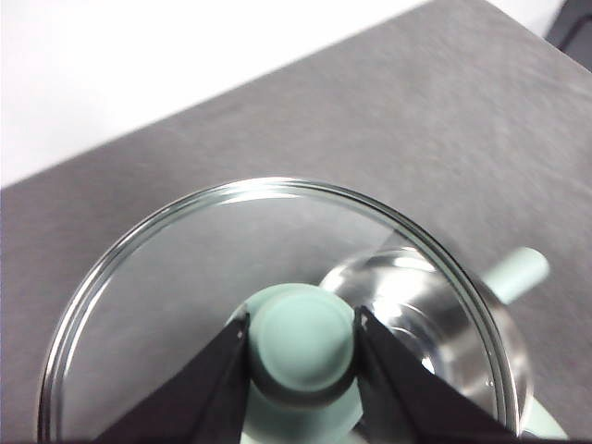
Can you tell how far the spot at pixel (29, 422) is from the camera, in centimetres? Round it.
36
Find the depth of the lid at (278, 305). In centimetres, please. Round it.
11
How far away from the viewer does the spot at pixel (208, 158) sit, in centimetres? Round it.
53
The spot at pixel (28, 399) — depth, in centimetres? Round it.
37
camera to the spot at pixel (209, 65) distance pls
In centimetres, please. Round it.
54
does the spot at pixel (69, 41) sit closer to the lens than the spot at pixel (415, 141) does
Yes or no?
Yes
